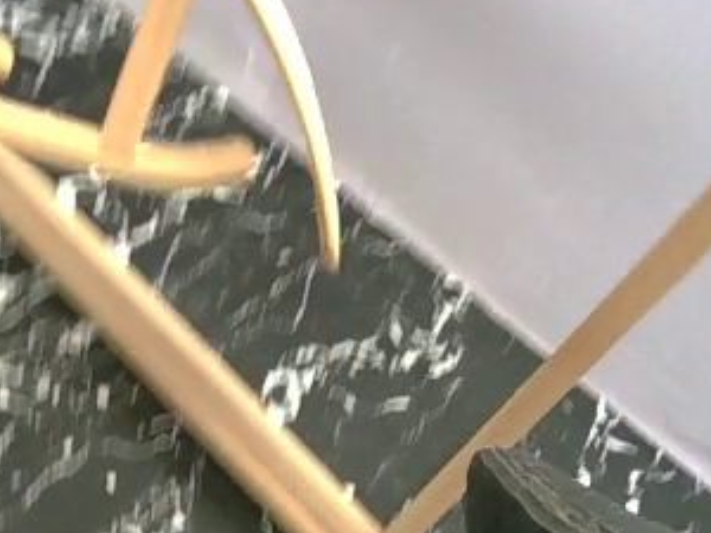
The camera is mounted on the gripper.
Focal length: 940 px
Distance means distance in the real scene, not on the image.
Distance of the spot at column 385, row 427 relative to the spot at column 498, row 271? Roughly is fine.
Roughly 16 cm.
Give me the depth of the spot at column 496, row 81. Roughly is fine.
Looks like 59 cm.
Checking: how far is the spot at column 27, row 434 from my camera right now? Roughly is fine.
Estimated at 42 cm.
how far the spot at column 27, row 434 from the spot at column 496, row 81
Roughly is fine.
Roughly 35 cm in a straight line.
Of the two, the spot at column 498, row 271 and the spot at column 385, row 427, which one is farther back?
The spot at column 498, row 271 lies farther out.
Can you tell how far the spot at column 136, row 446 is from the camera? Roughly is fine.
It's 44 cm away.
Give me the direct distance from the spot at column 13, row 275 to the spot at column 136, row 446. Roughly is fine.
Just about 12 cm.
